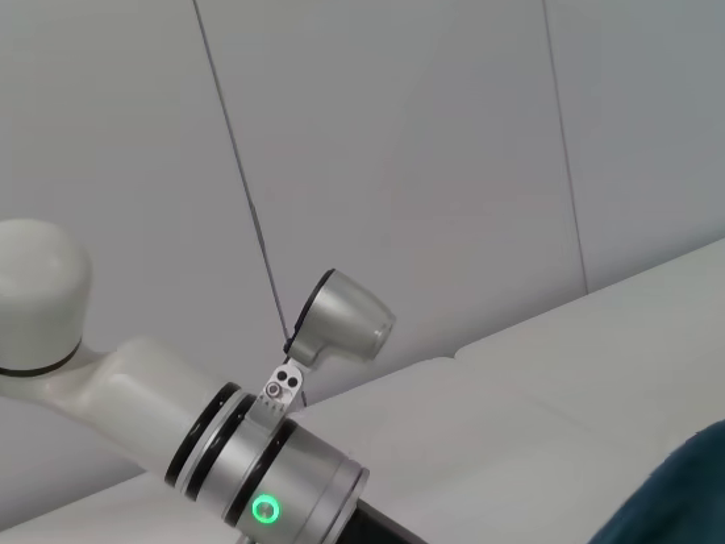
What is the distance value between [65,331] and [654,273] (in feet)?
2.67

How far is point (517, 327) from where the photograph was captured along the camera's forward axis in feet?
3.15

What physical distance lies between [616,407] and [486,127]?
0.35 meters

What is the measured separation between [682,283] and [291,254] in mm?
484

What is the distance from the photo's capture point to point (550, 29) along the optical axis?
91.2cm

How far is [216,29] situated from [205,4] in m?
0.02

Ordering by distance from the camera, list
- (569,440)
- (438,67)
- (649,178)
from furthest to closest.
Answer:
(649,178)
(438,67)
(569,440)

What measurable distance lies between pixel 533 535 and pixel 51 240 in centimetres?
39.3

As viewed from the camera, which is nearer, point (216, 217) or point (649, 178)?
point (216, 217)

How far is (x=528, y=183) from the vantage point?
953mm

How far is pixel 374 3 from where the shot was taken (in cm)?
81.7

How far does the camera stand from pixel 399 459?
2.380ft

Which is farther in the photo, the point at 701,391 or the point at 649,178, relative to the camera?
the point at 649,178

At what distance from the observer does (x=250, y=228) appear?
819 millimetres

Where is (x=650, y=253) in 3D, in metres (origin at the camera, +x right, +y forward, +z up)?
(0.383, 1.069, 0.025)

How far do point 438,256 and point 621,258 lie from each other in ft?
0.92

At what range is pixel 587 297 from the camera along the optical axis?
1.00m

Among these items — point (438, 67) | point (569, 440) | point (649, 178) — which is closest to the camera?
point (569, 440)

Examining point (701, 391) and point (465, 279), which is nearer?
point (701, 391)

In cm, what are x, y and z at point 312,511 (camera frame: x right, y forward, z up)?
(-2.5, 39.3, -11.7)

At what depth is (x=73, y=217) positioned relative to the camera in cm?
74.5

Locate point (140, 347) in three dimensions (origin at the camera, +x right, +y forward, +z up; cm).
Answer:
(-11.8, 42.5, -4.0)

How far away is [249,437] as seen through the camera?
40.4cm
